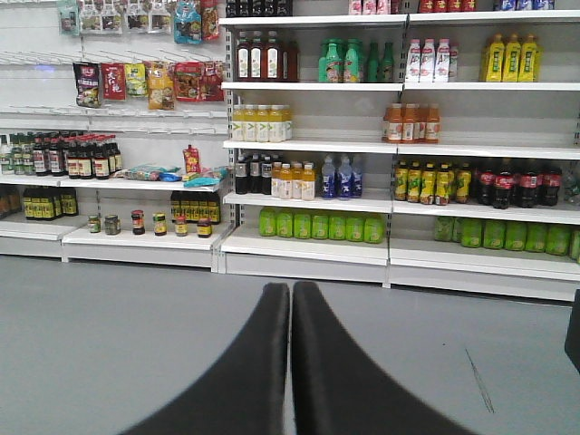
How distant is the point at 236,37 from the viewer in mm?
2273

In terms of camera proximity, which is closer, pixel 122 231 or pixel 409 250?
pixel 409 250

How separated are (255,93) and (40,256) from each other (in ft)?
4.993

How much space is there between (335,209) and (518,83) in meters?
0.987

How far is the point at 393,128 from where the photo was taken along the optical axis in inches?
86.38

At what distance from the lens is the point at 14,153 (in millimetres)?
2605

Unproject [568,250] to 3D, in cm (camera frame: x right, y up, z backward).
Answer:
(138.3, -23.0, -222.2)

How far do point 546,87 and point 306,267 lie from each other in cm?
135.2

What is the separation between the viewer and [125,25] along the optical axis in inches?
98.23

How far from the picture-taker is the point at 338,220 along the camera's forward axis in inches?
93.45

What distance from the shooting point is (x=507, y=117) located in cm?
226.1

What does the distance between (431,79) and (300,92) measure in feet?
2.253

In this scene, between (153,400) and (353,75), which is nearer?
(153,400)

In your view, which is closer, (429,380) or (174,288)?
(429,380)

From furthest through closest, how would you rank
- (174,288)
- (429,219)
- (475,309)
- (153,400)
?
(429,219)
(174,288)
(475,309)
(153,400)

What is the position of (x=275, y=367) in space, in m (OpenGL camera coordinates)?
(-0.002, -0.028, -0.077)

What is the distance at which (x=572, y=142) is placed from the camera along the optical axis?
2.239m

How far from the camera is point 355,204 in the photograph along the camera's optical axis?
7.358 feet

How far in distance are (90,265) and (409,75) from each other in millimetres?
1937

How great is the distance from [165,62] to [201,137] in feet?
1.490

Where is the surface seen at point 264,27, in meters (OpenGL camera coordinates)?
(-0.113, 0.848, -2.163)

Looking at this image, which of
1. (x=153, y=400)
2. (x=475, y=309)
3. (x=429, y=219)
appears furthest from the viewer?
(x=429, y=219)

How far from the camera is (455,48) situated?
2.089m
